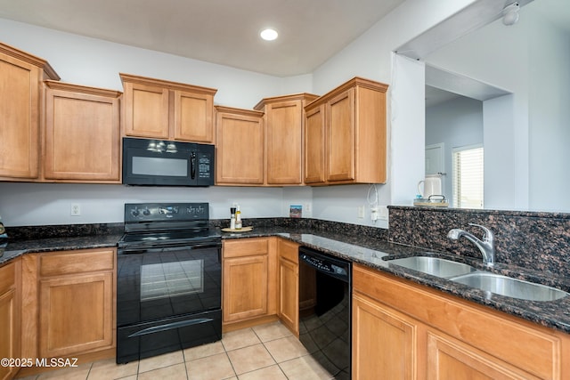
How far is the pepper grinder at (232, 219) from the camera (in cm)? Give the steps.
Edges: (232, 206), (232, 229)
Actual size ≈ 23.7 cm
Size in pixels = 229 - 206 = 23 px
Focal length ≈ 280 px
Distance from the camera = focal length · actual size / size in pixels = 280 · 23.7 / 23 = 288.5 cm
